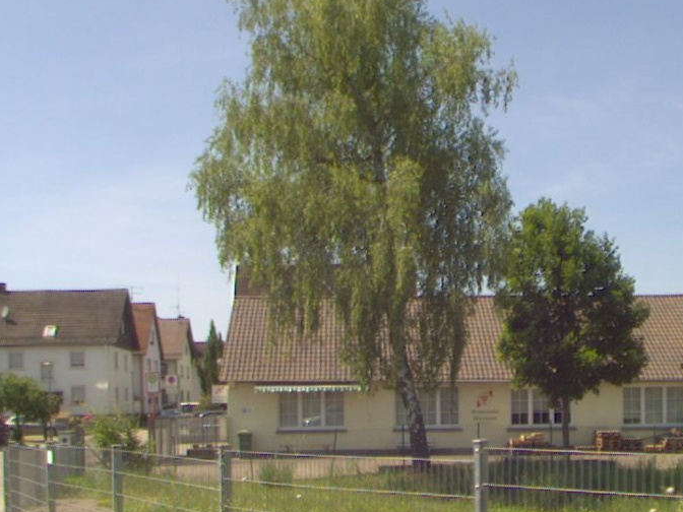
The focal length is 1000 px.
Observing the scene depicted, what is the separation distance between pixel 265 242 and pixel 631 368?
12.3 meters

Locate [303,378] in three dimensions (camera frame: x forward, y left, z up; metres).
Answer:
(39.00, 1.43, -4.59)

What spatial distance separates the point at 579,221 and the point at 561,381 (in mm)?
4841

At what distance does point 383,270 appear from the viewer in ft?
67.7

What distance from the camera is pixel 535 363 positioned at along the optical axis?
1101 inches

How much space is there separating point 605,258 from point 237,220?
10.8 metres

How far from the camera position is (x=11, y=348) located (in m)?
81.4

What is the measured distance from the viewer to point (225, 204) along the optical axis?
26972mm

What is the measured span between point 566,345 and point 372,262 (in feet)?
26.5

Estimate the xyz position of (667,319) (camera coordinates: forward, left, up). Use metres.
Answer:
(43.24, -14.42, -2.62)

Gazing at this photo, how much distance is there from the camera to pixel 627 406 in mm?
39548

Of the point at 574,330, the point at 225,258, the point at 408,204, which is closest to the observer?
the point at 408,204

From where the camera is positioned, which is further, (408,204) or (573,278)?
(573,278)

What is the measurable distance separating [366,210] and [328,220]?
2.78 feet

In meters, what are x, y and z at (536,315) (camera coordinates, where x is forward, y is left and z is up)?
(28.96, -5.73, -1.65)

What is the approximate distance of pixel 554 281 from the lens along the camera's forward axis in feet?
93.0

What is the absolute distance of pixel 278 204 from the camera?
887 inches

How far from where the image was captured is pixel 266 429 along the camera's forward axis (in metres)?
39.2

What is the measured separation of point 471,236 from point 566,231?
8105 millimetres

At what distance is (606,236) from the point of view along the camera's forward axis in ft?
98.6

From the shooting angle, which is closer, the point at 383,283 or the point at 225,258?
the point at 383,283

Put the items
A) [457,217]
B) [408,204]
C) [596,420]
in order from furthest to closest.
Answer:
[596,420] → [457,217] → [408,204]
